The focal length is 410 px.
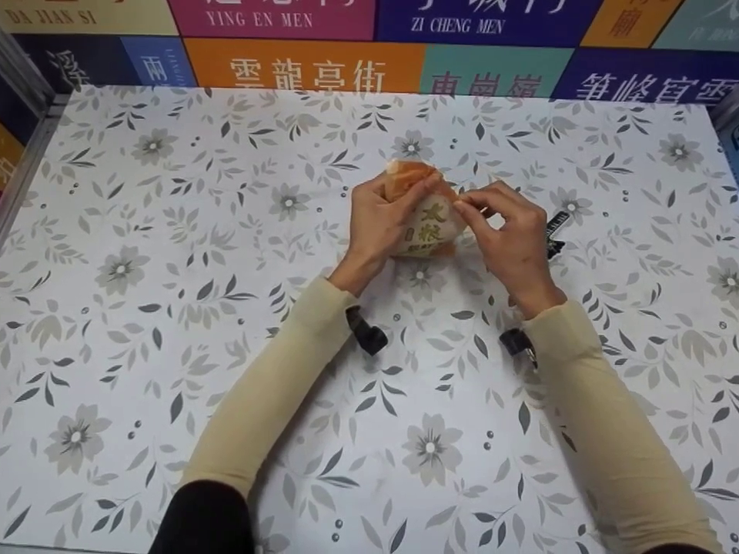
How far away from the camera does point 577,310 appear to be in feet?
1.472

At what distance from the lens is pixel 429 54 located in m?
0.655

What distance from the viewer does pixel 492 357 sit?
0.527 metres

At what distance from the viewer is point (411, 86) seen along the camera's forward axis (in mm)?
695

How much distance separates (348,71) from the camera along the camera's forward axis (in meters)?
0.675

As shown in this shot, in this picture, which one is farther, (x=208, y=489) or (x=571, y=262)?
(x=571, y=262)

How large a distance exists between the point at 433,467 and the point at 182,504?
269 millimetres

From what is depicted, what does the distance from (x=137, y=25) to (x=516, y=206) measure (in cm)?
62.2

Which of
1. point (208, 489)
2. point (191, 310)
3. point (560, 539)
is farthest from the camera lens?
point (191, 310)

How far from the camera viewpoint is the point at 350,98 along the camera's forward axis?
2.294ft

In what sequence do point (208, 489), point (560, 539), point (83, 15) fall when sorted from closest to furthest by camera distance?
point (208, 489), point (560, 539), point (83, 15)

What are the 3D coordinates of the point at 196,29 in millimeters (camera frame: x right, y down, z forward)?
(-268, -380, 611)

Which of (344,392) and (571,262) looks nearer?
(344,392)

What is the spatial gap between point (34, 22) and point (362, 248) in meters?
0.637

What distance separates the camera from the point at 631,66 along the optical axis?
674 mm

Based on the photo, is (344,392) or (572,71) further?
(572,71)

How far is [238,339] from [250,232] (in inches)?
6.34

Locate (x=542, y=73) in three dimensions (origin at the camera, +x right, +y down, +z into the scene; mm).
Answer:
(277, -327, 685)

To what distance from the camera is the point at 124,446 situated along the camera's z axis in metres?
0.450

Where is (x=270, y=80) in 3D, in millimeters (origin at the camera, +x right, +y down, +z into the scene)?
(-170, -336, 686)

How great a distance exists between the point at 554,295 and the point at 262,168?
0.451 m

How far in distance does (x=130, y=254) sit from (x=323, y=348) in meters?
0.339

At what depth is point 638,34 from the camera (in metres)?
0.625
